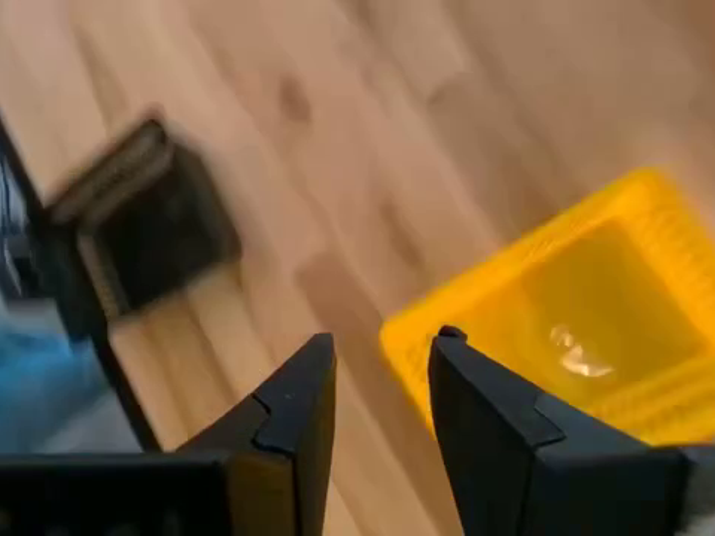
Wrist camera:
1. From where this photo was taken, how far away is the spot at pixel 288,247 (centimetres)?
34.2
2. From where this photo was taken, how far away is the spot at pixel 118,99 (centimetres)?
38.8
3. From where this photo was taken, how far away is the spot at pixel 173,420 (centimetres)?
38.6
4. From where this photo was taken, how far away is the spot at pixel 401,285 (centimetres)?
31.5
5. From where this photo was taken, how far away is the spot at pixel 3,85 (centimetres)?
43.6
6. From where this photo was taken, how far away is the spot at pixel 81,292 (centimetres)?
37.0
